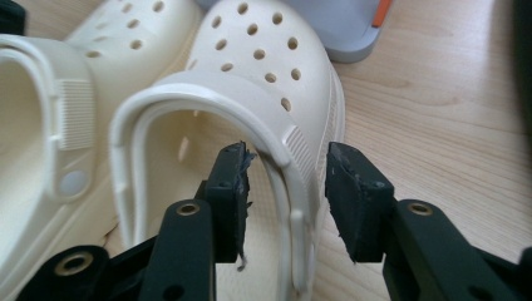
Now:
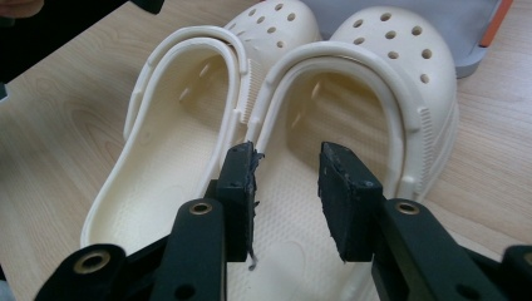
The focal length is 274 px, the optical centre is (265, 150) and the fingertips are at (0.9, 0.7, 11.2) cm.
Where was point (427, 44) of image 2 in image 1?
[291, 32]
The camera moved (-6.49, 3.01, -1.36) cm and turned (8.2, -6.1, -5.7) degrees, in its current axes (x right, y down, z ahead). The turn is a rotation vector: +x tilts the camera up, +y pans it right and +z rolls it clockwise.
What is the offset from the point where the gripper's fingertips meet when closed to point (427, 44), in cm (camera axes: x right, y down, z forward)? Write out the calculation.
In image 1: (291, 32)
Lens distortion: small
Without the rotation = (291, 32) rotated by (-8.2, 6.1, 5.7) degrees = (328, 79)
Parallax in x = 328 - 427 = -99 px
Pixels from centre = 328 - 265 = 63 px
Depth = (focal length · move right - pixels from centre · move ahead) / parallax = (274 · (-6.49) - 63 · (-1.36)) / (-99) = (-1778.26 - (-85.68)) / (-99) = -1692.58 / (-99) = 17.1 cm
Right of the camera = (x - centre x) · depth / focal length = (427 - 265) · 17.1 / 274 = 10.1 cm
Down from the camera = (y - centre y) · depth / focal length = (44 - 150) · 17.1 / 274 = -6.6 cm
From the fingertips = (right, down, depth) - fingertips = (10.1, -6.6, 17.1) - (0.9, 0.7, 11.2) = (9.2, -7.3, 5.9) cm
Between the fingers? no
